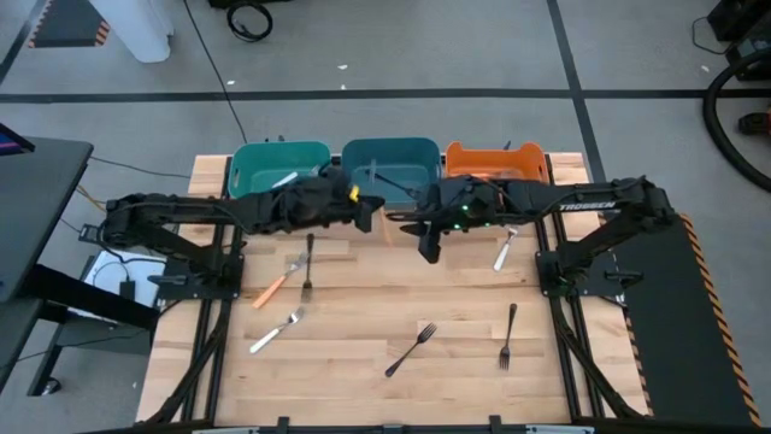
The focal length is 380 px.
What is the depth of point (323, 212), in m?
0.751
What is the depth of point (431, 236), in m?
0.723
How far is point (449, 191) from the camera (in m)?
0.656
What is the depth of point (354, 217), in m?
0.739
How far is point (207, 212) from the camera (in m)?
0.678
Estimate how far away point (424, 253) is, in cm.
71.6
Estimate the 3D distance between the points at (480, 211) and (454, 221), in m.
0.072
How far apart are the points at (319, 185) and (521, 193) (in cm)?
35.1
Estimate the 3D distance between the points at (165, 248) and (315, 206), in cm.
34.6
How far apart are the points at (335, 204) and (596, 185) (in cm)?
47.4
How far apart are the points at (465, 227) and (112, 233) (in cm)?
63.2
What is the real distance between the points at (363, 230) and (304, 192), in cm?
13.6
